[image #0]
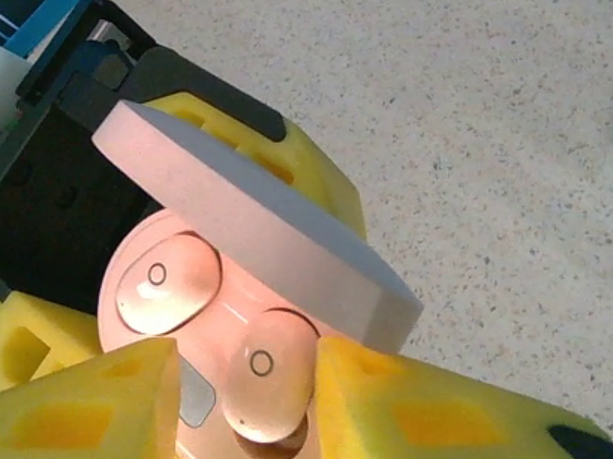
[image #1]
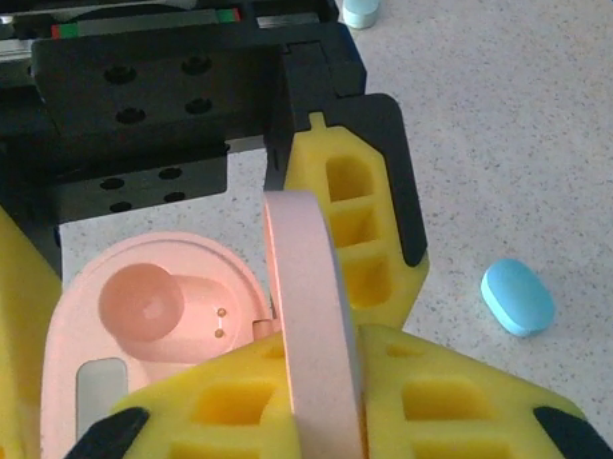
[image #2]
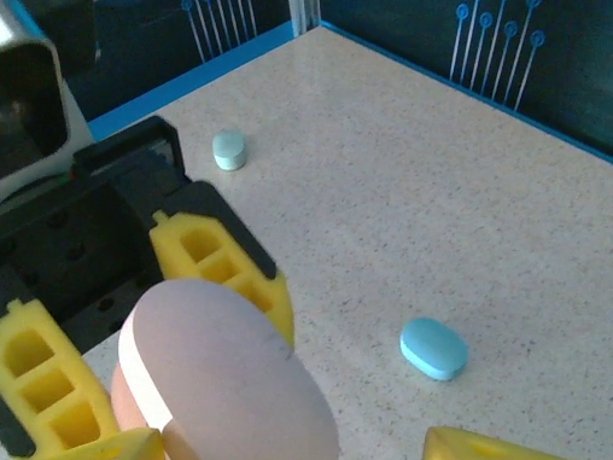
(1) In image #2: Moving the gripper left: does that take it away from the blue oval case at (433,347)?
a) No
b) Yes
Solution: b) Yes
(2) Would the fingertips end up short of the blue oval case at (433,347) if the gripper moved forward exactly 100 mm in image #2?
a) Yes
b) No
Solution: a) Yes
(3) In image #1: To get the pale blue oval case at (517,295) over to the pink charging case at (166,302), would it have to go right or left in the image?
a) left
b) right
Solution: a) left
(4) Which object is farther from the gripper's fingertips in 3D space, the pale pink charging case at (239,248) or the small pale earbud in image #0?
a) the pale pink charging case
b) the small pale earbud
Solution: a) the pale pink charging case
